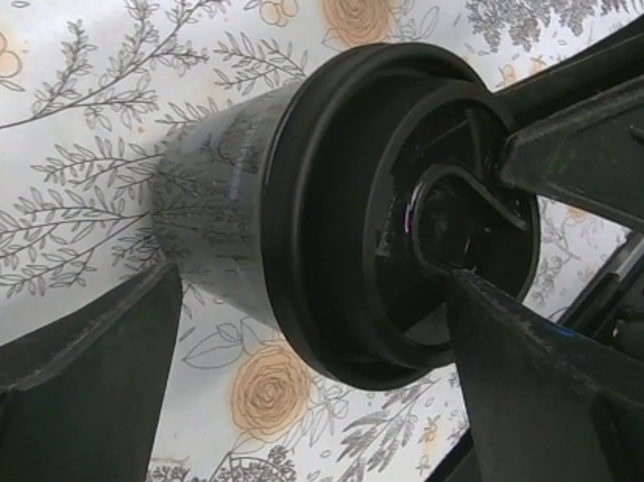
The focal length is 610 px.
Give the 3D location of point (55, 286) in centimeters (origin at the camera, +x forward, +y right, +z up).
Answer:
(19.7, -8.6, -1.5)

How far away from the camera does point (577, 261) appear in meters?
0.410

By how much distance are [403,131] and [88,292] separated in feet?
0.425

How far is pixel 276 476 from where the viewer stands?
0.865 ft

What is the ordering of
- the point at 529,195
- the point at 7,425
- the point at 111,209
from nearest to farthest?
1. the point at 7,425
2. the point at 529,195
3. the point at 111,209

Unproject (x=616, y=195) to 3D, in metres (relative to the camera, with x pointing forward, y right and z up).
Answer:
(0.163, 0.079, 0.012)

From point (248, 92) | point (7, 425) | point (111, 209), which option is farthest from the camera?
point (248, 92)

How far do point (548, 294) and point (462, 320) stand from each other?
0.279 metres

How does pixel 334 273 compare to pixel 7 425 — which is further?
pixel 334 273

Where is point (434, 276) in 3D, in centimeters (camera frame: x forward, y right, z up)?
(14.4, 2.6, -0.8)

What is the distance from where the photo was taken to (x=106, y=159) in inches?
8.03

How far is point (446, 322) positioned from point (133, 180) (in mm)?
120

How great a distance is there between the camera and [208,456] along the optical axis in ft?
0.789

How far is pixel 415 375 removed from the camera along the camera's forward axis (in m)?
0.154

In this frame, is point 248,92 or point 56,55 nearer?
point 56,55

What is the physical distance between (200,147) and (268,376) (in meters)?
0.114

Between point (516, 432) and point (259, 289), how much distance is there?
0.211 ft

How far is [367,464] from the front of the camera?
0.978 feet

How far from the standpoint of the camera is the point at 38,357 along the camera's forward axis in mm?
89

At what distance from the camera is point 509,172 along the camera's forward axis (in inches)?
6.12

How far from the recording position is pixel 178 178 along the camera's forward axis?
0.188 m

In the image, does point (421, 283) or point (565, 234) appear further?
point (565, 234)
